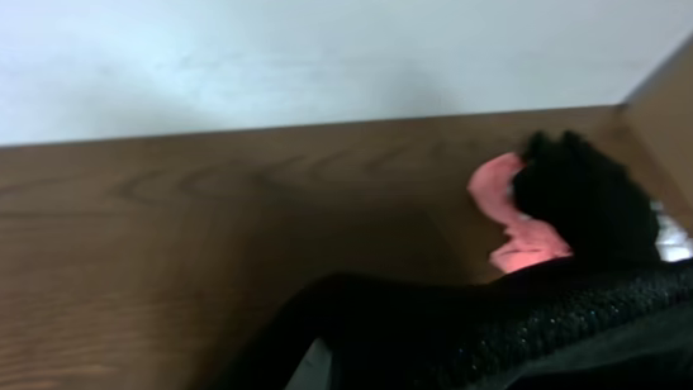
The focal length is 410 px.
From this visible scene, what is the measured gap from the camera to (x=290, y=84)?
0.66 m

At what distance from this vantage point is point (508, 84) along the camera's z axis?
81.5 centimetres

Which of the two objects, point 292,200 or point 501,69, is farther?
point 501,69

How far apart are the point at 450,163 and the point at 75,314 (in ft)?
2.07

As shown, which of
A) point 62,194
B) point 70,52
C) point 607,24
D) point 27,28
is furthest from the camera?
point 607,24

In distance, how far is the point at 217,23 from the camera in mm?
530

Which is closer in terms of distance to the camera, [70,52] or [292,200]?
[70,52]

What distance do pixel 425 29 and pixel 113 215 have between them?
0.54 metres

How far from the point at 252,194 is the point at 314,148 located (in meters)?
0.14

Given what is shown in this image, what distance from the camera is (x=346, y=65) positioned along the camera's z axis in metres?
0.66

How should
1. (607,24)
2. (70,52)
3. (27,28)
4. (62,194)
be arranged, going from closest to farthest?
(27,28) < (70,52) < (62,194) < (607,24)

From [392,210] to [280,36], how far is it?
32.2 centimetres

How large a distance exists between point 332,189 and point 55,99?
1.359ft

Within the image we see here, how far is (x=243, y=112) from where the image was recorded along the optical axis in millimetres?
676

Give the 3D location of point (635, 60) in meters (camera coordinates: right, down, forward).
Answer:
(0.619, -0.289, 0.869)

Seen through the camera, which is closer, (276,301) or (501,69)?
(276,301)

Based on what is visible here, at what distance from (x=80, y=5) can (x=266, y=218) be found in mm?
353

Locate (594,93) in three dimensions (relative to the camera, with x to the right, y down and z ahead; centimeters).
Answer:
(57.0, -23.4, 93.4)

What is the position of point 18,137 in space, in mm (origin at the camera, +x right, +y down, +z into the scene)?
(-475, -84, 590)

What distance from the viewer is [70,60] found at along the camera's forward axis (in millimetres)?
514

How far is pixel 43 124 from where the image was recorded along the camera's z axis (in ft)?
1.92

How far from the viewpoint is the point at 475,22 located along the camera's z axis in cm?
65.3

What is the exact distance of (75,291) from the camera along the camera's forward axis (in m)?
0.51
